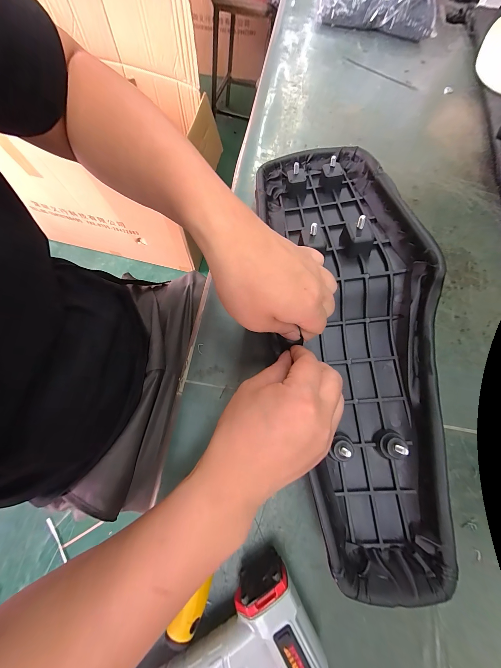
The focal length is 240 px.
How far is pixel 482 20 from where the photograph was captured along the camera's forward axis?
580mm

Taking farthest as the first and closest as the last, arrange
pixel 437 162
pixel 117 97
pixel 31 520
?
pixel 31 520, pixel 437 162, pixel 117 97

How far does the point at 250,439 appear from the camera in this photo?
0.542 feet

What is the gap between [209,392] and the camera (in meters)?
0.31

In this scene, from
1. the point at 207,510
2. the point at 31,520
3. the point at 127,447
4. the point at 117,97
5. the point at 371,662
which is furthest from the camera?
the point at 31,520

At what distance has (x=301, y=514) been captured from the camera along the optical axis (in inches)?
10.40

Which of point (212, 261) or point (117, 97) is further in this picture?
point (117, 97)

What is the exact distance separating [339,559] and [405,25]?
40.57 inches

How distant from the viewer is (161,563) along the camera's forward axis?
151 millimetres

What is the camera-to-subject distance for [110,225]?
95.4 centimetres

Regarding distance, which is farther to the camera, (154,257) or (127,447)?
(154,257)

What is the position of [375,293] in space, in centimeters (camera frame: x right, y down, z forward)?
(13.5, -4.4, 26.0)

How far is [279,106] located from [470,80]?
439mm

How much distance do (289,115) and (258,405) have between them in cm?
58.2

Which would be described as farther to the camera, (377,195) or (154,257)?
(154,257)

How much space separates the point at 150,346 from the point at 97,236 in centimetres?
91.4

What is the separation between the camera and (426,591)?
19.5 centimetres

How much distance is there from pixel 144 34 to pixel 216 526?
1.27m

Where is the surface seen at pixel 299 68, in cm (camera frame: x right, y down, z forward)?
(11.0, -59.5, 54.1)

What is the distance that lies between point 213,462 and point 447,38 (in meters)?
1.04

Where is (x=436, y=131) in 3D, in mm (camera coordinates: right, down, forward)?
(379, -413, 493)

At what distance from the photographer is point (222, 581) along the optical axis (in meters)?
0.25

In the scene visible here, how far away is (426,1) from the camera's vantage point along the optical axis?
1.801 feet
